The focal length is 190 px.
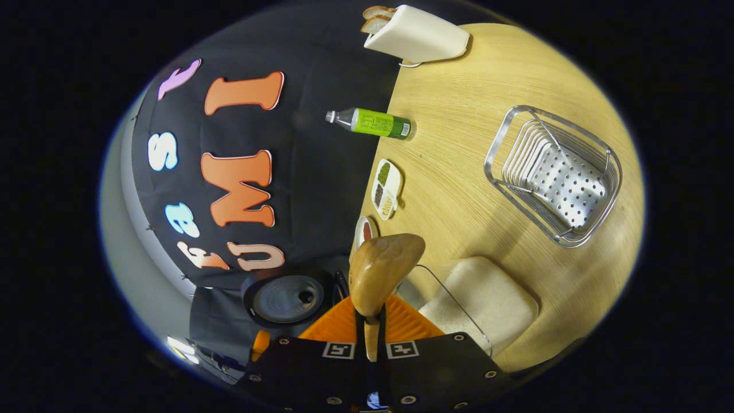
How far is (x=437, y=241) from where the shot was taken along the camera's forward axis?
338 mm

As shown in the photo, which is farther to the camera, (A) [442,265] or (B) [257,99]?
(B) [257,99]

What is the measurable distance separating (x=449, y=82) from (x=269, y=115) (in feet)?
1.782

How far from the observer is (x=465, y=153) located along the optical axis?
0.261 meters

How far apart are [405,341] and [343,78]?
0.691m

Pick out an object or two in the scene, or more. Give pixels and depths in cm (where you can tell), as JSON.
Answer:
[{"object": "white toaster", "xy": [416, 34]}, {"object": "green bottle", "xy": [375, 123], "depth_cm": 34.6}, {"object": "wooden table", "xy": [459, 143], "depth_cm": 27.3}, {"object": "wooden spoon", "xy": [384, 269]}, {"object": "perforated metal basket", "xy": [556, 178]}]

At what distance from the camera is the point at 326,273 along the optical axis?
399mm

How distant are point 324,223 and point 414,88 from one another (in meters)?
0.694

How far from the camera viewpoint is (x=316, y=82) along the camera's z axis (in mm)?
441

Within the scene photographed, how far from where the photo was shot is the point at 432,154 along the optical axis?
349 millimetres

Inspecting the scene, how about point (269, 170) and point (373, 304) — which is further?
point (269, 170)

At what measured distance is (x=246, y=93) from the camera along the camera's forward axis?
38.2 centimetres

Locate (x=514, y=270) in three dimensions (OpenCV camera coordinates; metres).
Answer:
(0.189, 0.087, 0.168)

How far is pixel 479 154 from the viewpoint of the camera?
0.762ft

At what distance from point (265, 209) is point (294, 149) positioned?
30.6 cm

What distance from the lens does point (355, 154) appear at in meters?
0.654

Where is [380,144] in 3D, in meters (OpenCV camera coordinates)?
(0.045, -0.272, 0.627)
